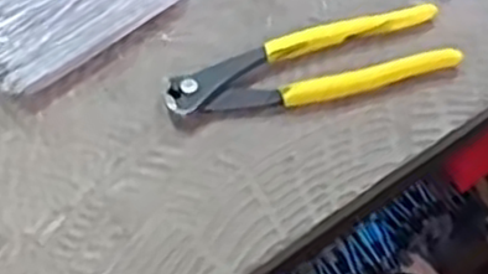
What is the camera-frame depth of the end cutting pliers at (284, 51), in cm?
50.3
